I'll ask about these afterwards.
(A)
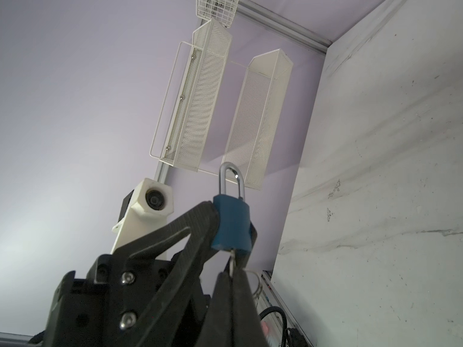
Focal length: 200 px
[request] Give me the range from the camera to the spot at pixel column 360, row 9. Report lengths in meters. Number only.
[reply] 0.512
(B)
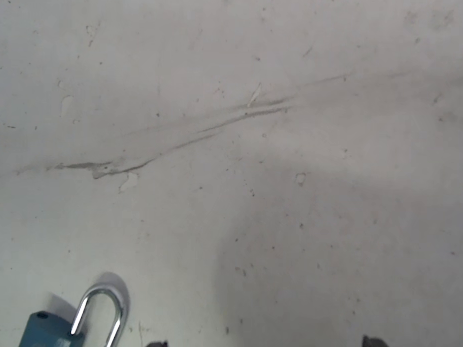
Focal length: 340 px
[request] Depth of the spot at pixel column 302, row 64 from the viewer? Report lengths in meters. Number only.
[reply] 0.130
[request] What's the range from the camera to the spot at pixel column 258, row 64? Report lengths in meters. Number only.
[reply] 0.137
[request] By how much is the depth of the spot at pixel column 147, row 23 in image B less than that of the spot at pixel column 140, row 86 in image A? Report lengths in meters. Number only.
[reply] 0.396
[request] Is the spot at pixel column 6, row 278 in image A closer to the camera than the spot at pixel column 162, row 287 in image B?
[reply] No
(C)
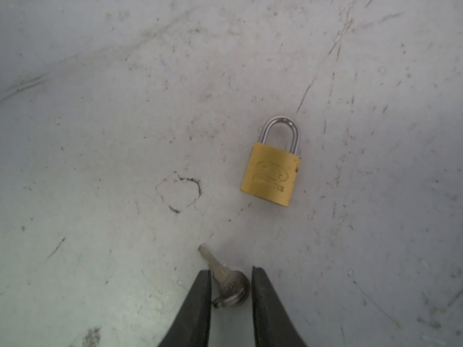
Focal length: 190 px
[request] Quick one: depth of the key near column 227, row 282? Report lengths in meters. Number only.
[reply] 0.099
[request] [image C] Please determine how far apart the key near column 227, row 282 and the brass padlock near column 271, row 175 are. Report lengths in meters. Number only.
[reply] 0.055
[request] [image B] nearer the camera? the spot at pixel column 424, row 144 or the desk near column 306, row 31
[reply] spot at pixel column 424, row 144
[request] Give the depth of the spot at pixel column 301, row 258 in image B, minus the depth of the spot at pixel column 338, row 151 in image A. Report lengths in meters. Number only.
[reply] -0.350
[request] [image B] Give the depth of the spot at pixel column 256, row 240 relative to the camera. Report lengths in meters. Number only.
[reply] 0.127
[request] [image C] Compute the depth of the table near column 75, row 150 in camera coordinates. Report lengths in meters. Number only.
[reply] 0.111
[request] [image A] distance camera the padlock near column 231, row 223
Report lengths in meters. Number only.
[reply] 0.105
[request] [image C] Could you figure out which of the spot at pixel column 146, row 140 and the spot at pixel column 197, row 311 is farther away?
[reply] spot at pixel column 146, row 140
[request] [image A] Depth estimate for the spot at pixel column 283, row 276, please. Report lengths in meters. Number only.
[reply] 0.564
